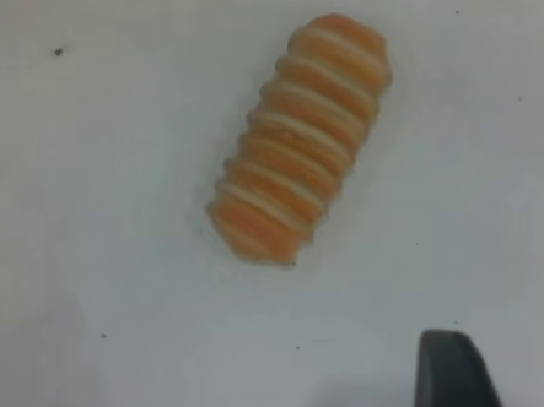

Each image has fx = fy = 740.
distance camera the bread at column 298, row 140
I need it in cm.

The depth is 39.0 centimeters.

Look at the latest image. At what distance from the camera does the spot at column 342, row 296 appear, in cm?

It's roughly 41.3 centimeters from the lens.

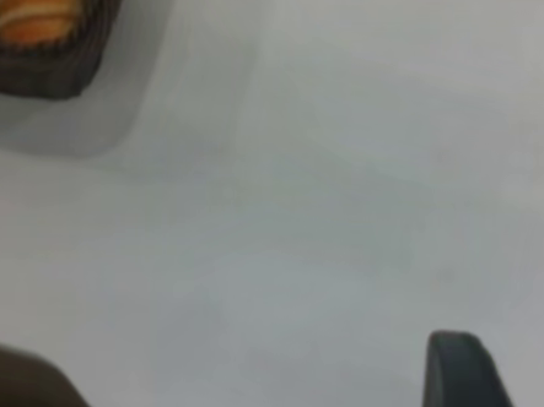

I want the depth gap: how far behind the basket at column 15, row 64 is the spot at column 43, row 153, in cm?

The spot at column 43, row 153 is 7.7 centimeters farther back.

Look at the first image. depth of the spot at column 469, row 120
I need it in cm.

Depth: 43.6 centimeters.

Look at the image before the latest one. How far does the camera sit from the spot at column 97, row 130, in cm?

43.9 centimeters, roughly.

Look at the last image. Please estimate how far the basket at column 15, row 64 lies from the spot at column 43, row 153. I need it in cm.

Close to 8.8 centimeters.

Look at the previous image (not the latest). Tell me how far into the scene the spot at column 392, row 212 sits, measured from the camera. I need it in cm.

The camera is 42.4 centimeters from the spot at column 392, row 212.

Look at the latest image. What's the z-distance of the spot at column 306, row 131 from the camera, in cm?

About 47.7 centimeters.

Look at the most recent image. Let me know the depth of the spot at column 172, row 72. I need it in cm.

It's roughly 49.1 centimeters from the lens.

